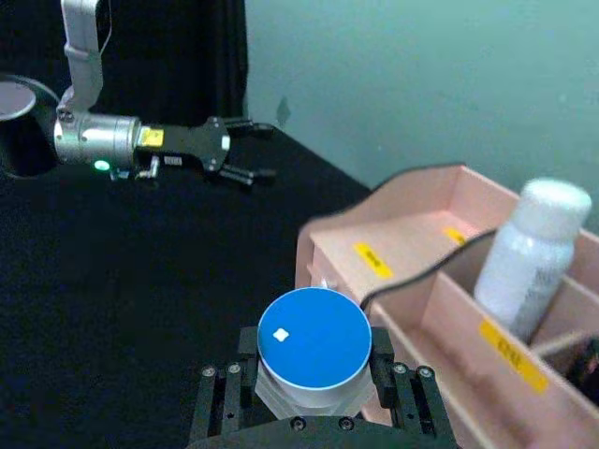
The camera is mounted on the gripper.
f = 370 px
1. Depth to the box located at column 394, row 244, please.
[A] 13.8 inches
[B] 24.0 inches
[A]
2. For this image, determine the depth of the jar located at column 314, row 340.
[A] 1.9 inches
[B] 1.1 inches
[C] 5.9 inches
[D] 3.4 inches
[C]
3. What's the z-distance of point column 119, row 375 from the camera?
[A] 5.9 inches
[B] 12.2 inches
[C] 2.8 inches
[B]
